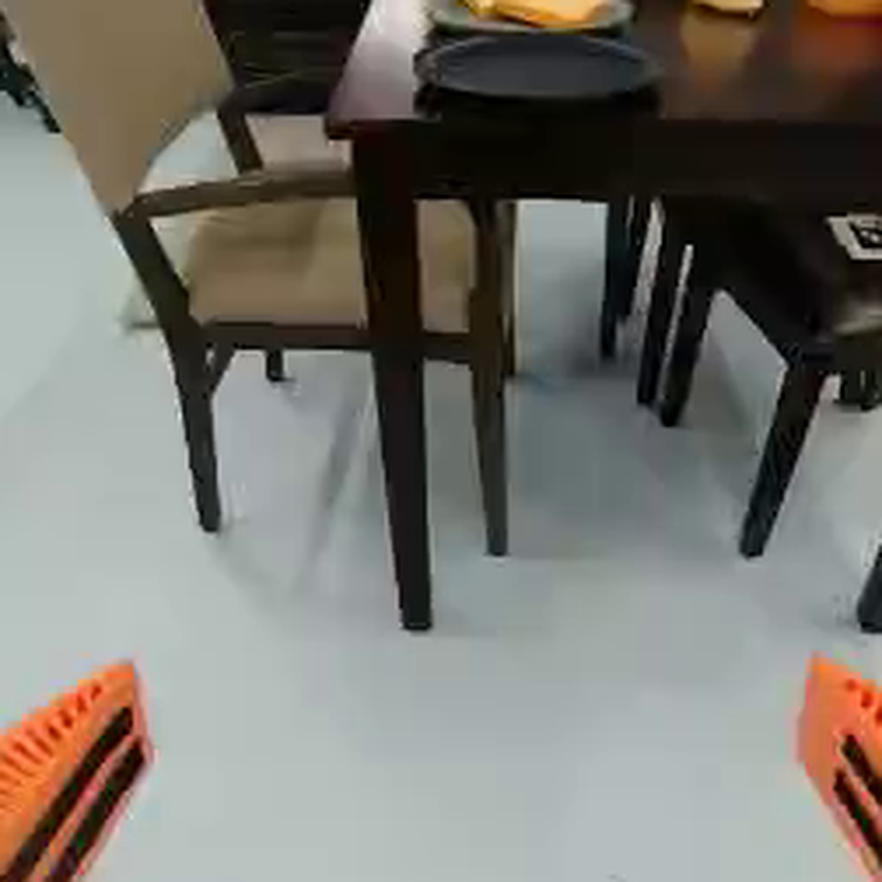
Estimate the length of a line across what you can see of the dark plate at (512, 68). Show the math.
Real size ≈ 23.1 cm
Edges: (418, 68), (656, 68)
Apparent size = 656 - 418 = 238 px
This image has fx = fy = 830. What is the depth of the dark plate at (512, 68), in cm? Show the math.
Distance = focal length * real size / apparent size = 830 * 23.1 / 238 = 80.6 cm
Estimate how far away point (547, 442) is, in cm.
148.9
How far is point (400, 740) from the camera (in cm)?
103.6
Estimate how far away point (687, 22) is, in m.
0.997
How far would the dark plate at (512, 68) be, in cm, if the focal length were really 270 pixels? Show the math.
Distance = focal length * real size / apparent size = 270 * 23.1 / 238 = 26.2 cm
